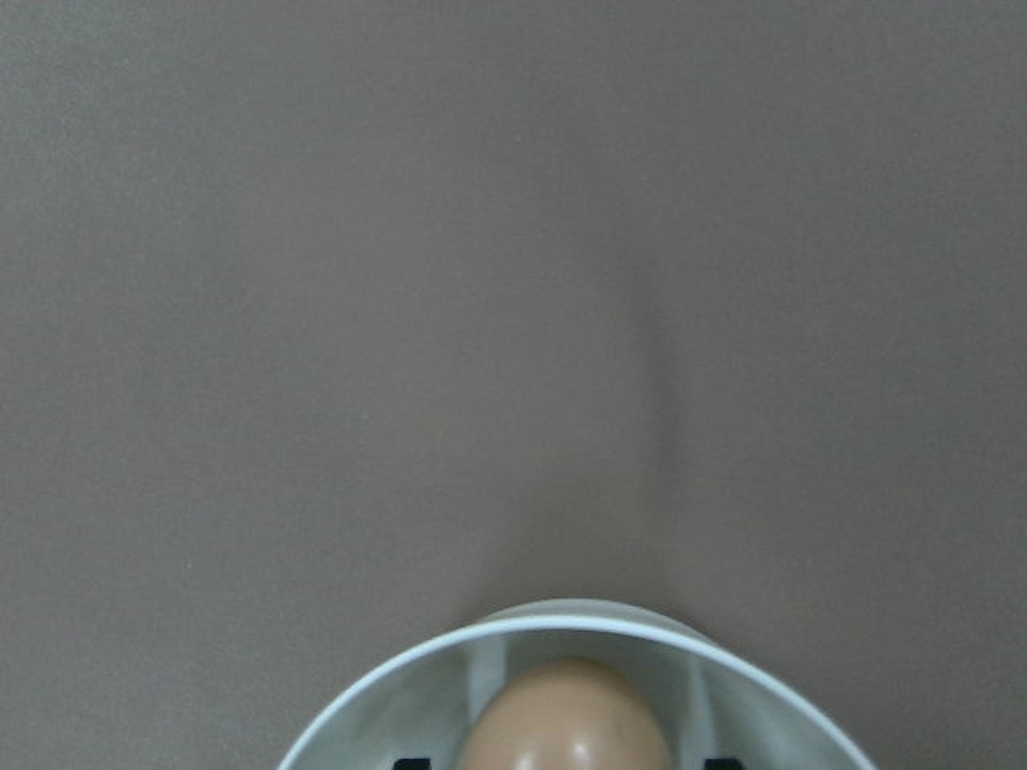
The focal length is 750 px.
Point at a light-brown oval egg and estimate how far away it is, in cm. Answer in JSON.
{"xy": [570, 716], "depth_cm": 13.6}
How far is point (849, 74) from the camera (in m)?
0.156
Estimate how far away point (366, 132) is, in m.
0.169
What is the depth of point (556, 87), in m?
0.163
